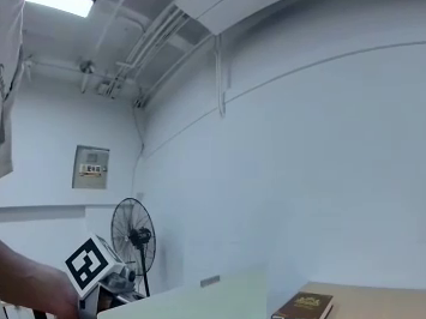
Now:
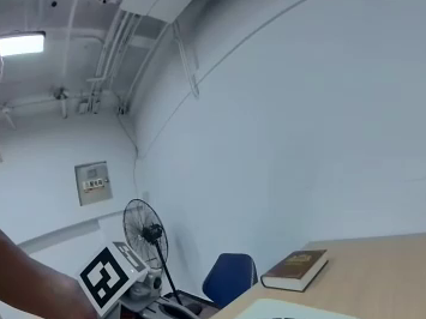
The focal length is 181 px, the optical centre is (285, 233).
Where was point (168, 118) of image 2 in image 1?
[186, 126]
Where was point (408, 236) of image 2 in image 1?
[403, 291]
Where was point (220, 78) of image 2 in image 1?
[250, 104]
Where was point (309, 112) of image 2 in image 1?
[332, 161]
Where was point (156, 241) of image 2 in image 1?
[142, 246]
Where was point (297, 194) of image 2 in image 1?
[304, 234]
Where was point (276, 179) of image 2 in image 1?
[287, 215]
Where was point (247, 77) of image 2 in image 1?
[279, 111]
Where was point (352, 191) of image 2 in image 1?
[358, 242]
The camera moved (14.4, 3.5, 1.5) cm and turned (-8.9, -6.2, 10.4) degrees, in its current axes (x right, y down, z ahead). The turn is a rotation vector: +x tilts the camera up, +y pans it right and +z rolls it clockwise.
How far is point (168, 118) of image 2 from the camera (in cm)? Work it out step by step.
In image 1: (186, 126)
Lens distortion: too large to triangulate
Depth ≈ 146.0 cm
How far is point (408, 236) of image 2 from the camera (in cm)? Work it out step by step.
In image 1: (403, 291)
Lens distortion: too large to triangulate
Depth ≈ 70.4 cm
